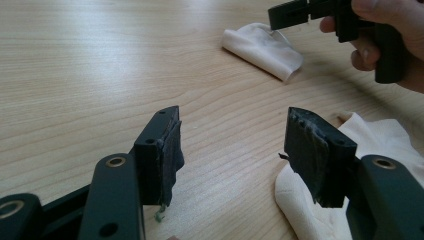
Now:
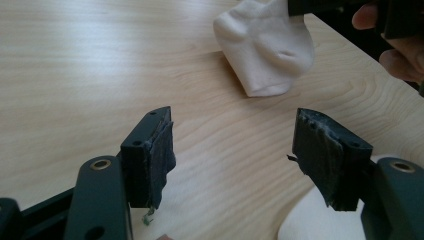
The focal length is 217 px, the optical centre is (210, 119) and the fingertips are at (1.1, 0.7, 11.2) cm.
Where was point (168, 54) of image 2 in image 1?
[170, 37]
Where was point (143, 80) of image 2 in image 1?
[149, 60]
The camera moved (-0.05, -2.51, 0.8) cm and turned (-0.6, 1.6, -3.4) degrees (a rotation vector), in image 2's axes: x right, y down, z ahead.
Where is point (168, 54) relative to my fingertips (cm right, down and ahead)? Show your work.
In image 1: (170, 37)
Lens distortion: small
Without the rotation = (170, 37) rotated by (0.6, -1.6, 3.4) degrees = (169, 32)
Disparity in y = 32 - 54 = -22 px
Pixels from centre = 32 - 119 = -87 px
Depth = (focal length × move down - pixels from centre × move ahead) / disparity = (217 × (-2.51) - (-87) × 0.8) / (-22) = (-544.67 - (-69.6)) / (-22) = -475.07 / (-22) = 21.6 cm
Right of the camera = (x - centre x) × depth / focal length = (168 - 210) × 21.6 / 217 = -4.2 cm
Down from the camera = (y - centre y) × depth / focal length = (54 - 119) × 21.6 / 217 = -6.5 cm
From the fingertips = (right, down, depth) - fingertips = (-4.2, -6.5, 21.6) - (1.1, 0.7, 11.2) = (-5.3, -7.2, 10.4) cm
Between the fingers? no
